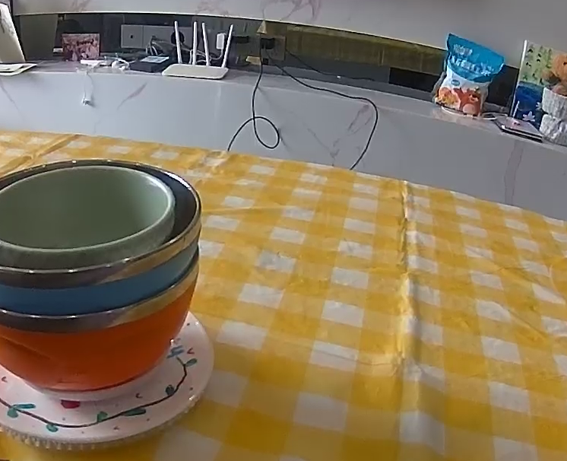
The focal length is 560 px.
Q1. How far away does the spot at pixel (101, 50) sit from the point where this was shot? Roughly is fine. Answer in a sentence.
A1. It's about 2.0 m away.

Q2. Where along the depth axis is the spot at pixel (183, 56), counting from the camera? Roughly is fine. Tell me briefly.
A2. About 1.9 m.

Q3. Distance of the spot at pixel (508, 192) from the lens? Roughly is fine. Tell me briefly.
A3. Around 1.7 m.

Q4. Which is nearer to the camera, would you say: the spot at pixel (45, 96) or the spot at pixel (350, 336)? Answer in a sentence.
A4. The spot at pixel (350, 336) is the nearer one.

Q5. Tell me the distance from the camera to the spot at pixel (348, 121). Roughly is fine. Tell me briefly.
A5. Around 1.7 m.

